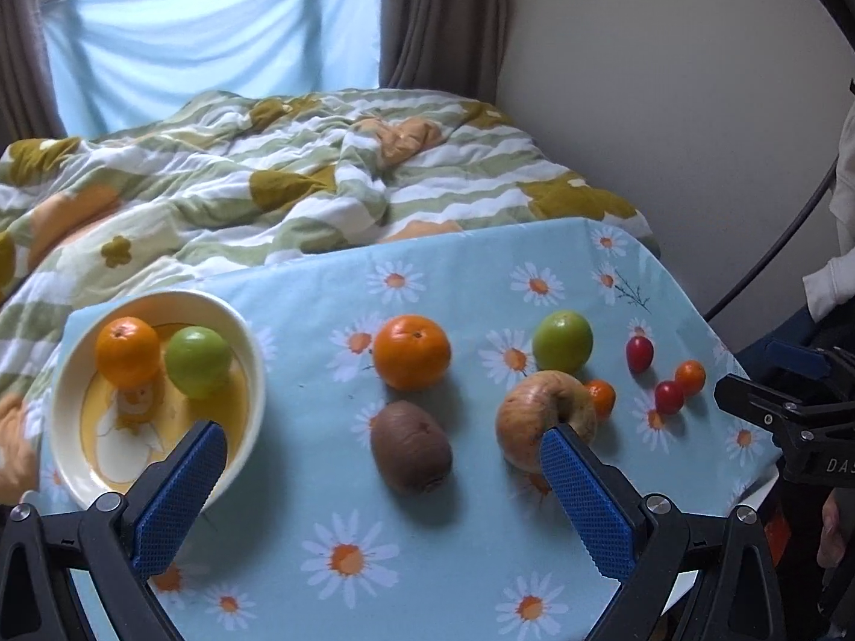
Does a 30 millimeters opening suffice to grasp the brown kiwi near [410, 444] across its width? no
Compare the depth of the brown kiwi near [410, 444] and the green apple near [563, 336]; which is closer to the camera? The brown kiwi is closer.
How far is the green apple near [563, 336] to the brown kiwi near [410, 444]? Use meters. They're about 0.146 meters apart.
